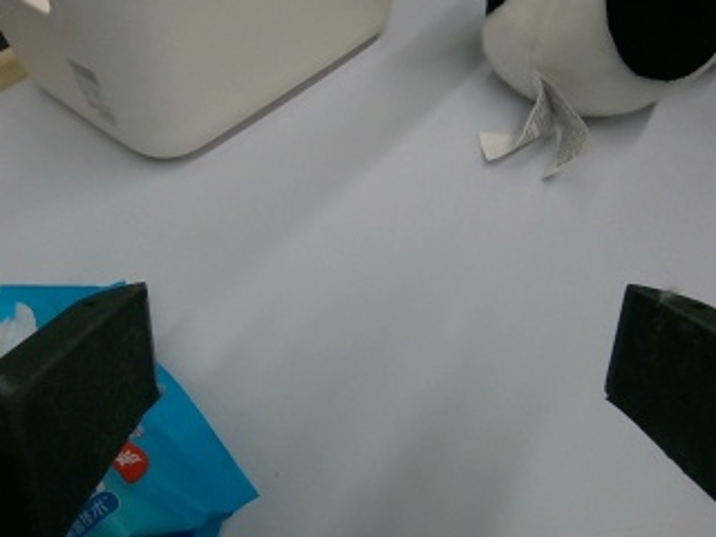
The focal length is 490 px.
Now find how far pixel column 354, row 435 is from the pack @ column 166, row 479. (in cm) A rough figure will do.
8 centimetres.
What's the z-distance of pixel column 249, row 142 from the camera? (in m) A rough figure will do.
0.31 metres.
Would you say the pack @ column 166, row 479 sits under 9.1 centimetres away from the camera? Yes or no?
No.
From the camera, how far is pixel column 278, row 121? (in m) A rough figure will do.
0.33 metres.
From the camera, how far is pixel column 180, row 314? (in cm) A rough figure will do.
23 centimetres.
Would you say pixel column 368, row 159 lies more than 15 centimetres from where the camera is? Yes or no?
Yes.
